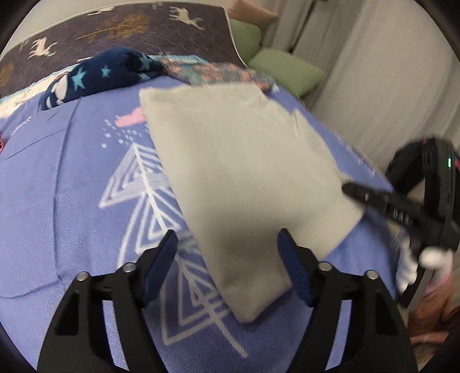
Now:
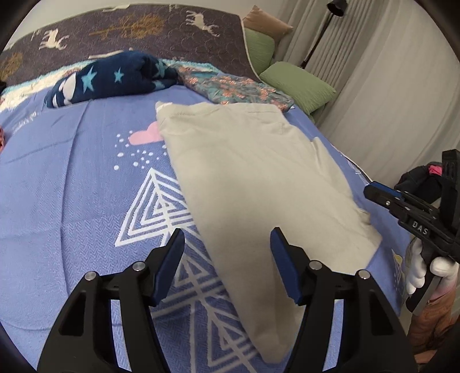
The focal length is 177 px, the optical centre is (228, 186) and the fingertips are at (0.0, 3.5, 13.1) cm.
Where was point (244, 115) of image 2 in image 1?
[222, 93]
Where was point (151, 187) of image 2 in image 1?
[133, 157]
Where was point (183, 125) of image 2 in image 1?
[164, 107]
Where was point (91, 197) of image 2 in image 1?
[81, 171]
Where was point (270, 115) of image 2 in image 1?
[248, 91]
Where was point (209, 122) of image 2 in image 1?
[188, 102]
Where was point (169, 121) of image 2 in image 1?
[151, 103]
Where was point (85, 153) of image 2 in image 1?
[77, 137]
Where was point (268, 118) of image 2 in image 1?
[246, 94]
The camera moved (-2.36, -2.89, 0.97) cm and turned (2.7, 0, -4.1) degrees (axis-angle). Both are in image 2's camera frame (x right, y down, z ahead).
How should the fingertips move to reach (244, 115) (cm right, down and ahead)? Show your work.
Same point in image 1: (222, 93)
Lens distortion: large, but it mostly cancels out here
Without the rotation = (222, 93) rotated by (-2.7, 0, 4.1) degrees = (228, 103)
Disparity in x = 228 - 244 = -16 px
Pixels from centre = 228 - 228 = 0 px
Depth = (focal length * move right - pixels from centre * move ahead) / disparity = (177 * (-2.36) - 0 * 0.97) / (-16) = (-417.72 - 0) / (-16) = -417.72 / (-16) = 26.1 cm
Right of the camera ~ 2.5 cm
Down from the camera ~ -11.1 cm
From the fingertips = (right, down, depth) - fingertips = (2.5, -11.1, 26.1) - (0.0, 3.5, 13.1) = (2.5, -14.6, 13.0) cm
Between the fingers? no
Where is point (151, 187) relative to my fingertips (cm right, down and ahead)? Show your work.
Same point in image 1: (133, 157)
Lens distortion: too large to triangulate
Estimated depth ~ 14.7 cm
Right of the camera ~ -6.8 cm
Down from the camera ~ 0.1 cm
From the fingertips = (right, down, depth) - fingertips = (-6.8, 0.1, 14.7) - (0.0, 3.5, 13.1) = (-6.8, -3.4, 1.6) cm
Between the fingers? no
